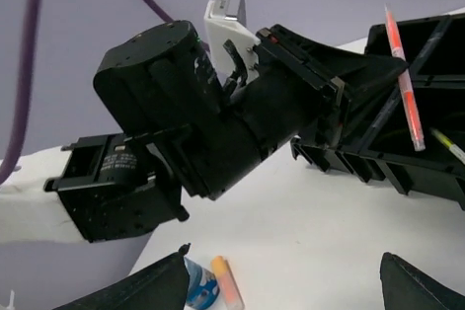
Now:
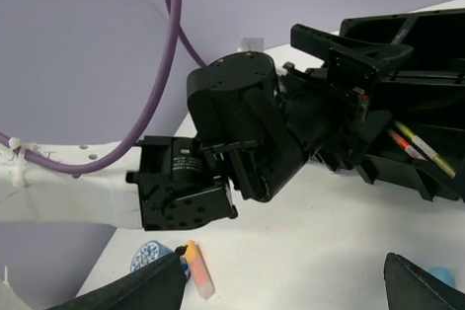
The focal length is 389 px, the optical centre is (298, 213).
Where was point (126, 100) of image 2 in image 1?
hidden
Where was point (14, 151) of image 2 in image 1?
moved
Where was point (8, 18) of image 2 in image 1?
[48, 42]
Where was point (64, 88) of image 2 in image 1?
[99, 107]
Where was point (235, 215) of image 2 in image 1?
moved
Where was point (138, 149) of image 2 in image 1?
moved
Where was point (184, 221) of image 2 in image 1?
moved
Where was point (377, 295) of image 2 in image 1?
out of view
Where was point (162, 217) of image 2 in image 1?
moved
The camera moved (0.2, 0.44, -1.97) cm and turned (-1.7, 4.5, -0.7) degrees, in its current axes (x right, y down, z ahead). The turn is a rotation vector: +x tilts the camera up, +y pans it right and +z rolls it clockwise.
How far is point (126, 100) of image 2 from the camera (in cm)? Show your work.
Same point in image 1: hidden, so can't triangulate
Depth: about 88.9 cm
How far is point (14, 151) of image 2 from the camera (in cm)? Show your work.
Same point in image 1: it moved, so can't triangulate
Depth: about 29.6 cm
